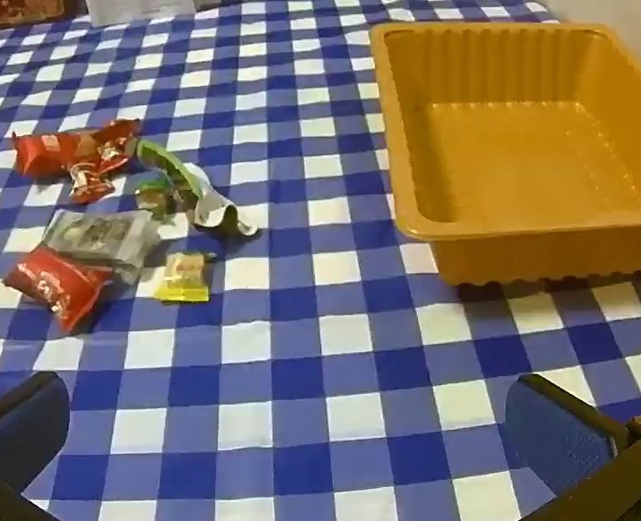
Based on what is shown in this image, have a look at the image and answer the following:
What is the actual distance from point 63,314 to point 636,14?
0.526 m

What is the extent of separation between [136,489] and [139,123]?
0.334 metres

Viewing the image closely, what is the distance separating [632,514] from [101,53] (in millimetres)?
713

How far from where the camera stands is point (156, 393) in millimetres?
339

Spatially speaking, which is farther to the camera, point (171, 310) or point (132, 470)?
point (171, 310)

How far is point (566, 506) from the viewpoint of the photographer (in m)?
0.069

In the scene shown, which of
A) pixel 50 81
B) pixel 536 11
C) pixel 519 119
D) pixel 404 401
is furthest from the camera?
pixel 536 11

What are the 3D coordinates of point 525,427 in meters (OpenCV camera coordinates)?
(0.038, 0.031, 0.117)

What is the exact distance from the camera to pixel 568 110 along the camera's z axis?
529 millimetres

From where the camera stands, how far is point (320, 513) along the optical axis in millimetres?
283

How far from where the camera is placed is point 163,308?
0.387 m

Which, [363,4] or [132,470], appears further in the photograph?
[363,4]

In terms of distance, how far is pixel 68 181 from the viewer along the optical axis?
1.630 feet

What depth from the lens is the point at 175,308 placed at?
1.266 ft

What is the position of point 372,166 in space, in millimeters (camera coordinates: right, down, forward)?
(38, -68, 484)

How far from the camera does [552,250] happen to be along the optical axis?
35.0cm

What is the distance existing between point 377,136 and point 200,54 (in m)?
0.241

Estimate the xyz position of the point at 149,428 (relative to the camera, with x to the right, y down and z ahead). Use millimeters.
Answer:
(-85, 85, 323)

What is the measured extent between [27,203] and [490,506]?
0.389 meters

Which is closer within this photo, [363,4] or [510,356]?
[510,356]

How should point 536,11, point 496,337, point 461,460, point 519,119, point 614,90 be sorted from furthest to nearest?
1. point 536,11
2. point 519,119
3. point 614,90
4. point 496,337
5. point 461,460

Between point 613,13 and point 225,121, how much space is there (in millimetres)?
381

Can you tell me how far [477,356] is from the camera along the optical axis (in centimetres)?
34.6
